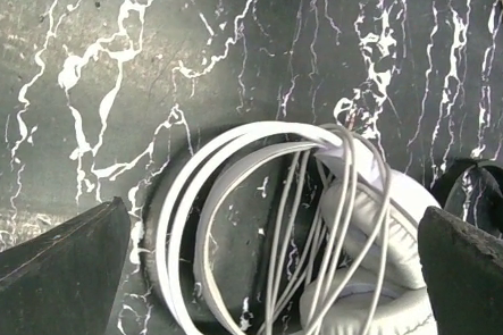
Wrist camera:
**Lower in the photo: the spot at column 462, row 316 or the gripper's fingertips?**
the spot at column 462, row 316

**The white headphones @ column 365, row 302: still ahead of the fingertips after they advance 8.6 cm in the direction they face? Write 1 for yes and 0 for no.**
0

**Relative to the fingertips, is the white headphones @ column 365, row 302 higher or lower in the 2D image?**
lower

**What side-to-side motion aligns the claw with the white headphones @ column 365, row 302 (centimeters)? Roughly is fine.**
7 right

